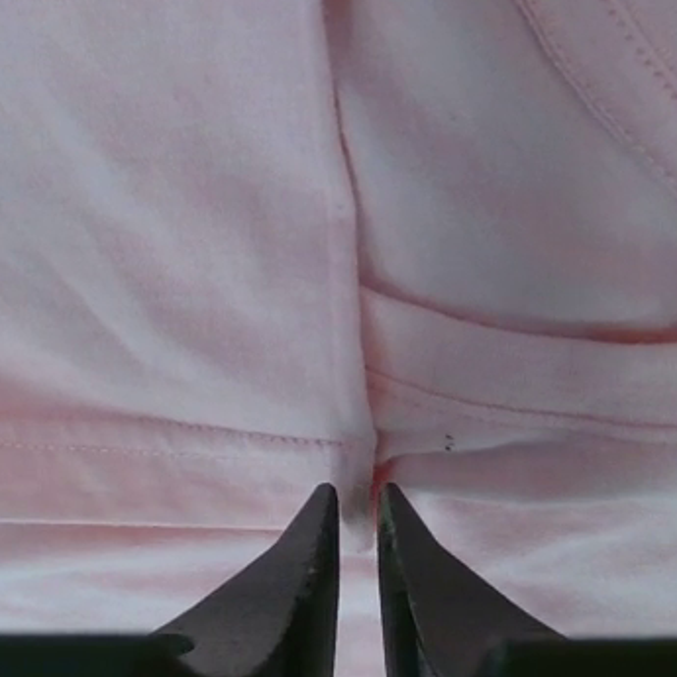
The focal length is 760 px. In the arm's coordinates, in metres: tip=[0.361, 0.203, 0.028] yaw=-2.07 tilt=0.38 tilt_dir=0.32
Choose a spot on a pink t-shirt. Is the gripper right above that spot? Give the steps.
Pink t-shirt: at (144, 238)
Going straight down, the gripper lands at: (362, 498)
Gap right in the picture ~ -0.038 m
Gap up in the picture ~ 0.051 m
Picture right, in the arm's axes = (cos(yaw), sin(yaw)) = (cos(-2.07), sin(-2.07)) = (-0.479, -0.878)
Picture up, in the arm's axes = (-sin(yaw), cos(yaw)) = (0.878, -0.479)
Move = gap right * picture right + gap up * picture up = -0.038 * (-0.479, -0.878) + 0.051 * (0.878, -0.479) = (0.063, 0.009) m
Target = tip + move = (0.361, 0.203) + (0.063, 0.009) = (0.424, 0.212) m
Length of the move = sqrt(0.063**2 + 0.009**2) = 0.064 m
Lined up (within 0.02 m)? 0.064 >= 0.02, so no
